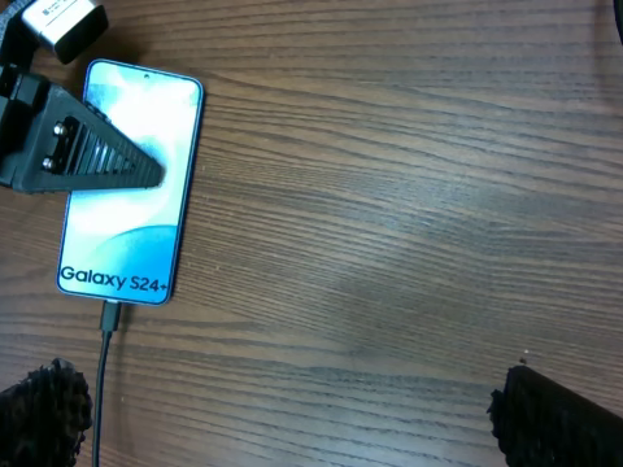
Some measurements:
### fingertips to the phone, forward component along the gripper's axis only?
approximately 190 millimetres

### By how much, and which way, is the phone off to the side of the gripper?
left by 121 millimetres

